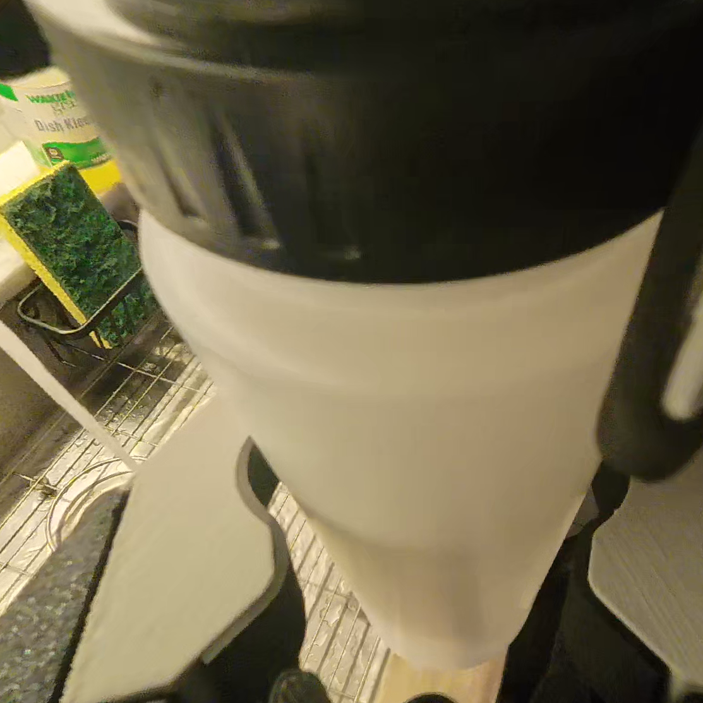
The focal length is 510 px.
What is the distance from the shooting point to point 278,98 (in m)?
0.038

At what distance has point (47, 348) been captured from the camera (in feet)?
1.889

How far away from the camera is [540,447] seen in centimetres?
5.9

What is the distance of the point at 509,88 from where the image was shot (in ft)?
0.113

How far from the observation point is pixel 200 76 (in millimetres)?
40

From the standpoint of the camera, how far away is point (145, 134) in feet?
0.152

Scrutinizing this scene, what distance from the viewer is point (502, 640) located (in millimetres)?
121
